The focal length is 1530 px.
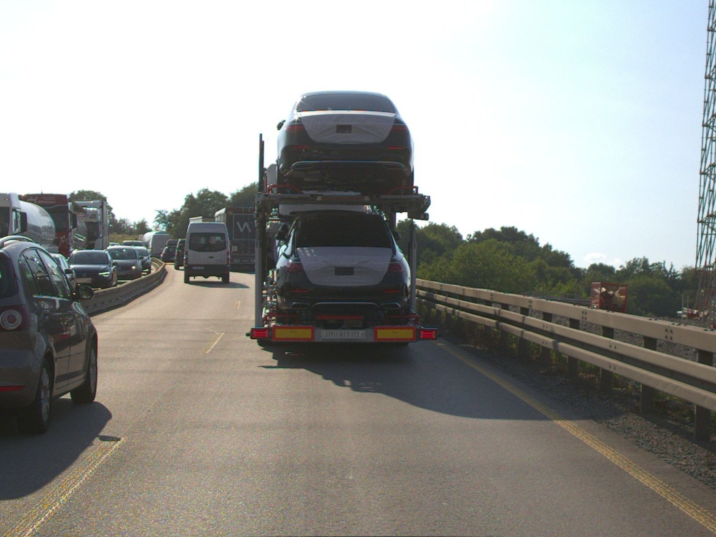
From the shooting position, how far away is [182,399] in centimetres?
1528

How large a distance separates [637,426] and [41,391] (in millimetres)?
5183

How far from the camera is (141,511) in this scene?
881 cm

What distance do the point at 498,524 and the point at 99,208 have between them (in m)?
72.1

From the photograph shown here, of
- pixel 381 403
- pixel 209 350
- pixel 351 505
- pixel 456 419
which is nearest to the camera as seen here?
pixel 351 505

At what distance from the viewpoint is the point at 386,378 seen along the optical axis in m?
18.3

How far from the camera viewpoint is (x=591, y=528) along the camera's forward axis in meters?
8.33

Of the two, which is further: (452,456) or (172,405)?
(172,405)

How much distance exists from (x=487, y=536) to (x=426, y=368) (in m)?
11.5

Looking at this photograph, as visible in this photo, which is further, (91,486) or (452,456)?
(452,456)

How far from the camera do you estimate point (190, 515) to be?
8.78 m

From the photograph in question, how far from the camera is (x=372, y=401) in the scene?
15447 millimetres

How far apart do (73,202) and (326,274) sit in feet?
154

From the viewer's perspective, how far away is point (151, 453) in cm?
1133

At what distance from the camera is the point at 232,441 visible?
12239 millimetres

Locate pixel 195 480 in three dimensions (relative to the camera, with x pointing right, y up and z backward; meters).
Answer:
(-1.06, -1.38, -10.01)

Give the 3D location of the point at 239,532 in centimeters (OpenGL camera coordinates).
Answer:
(-64, -141, -826)

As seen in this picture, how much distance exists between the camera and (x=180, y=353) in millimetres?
21893

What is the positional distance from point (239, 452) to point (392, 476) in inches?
65.7

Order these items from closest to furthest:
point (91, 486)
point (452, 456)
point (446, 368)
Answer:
point (91, 486), point (452, 456), point (446, 368)

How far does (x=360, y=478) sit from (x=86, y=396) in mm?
4550

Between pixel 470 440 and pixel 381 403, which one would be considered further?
pixel 381 403

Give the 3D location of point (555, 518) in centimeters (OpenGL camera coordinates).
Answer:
(112, -141, -869)
